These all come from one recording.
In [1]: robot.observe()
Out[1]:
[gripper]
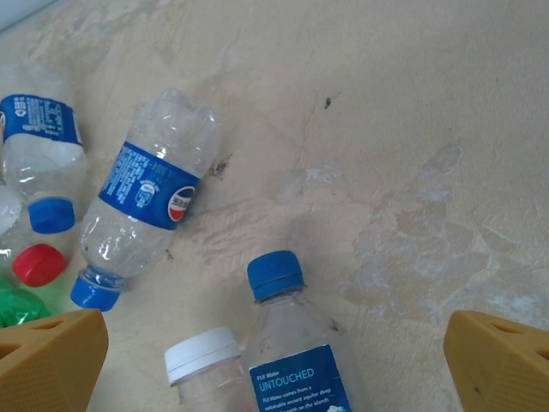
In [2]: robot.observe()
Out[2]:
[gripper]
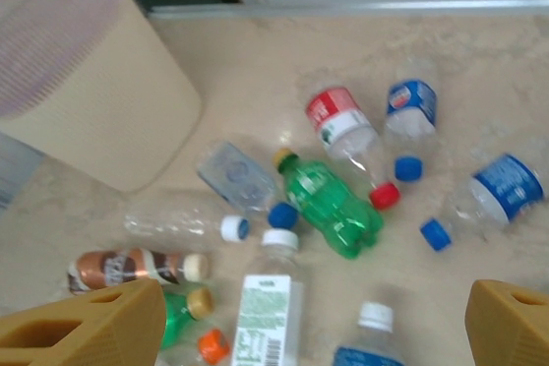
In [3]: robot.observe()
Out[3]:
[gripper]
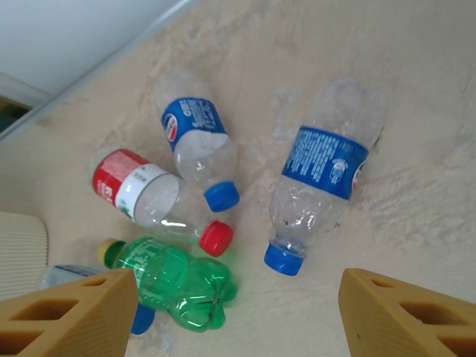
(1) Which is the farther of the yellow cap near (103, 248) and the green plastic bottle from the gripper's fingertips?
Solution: the yellow cap
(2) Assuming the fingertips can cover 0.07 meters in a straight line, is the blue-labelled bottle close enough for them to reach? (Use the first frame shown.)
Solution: no
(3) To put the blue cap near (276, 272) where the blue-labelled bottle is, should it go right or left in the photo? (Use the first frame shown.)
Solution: left
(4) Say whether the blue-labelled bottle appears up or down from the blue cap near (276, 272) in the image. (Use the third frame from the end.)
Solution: up
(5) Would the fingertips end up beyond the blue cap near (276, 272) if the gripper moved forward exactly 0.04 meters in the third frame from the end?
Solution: no
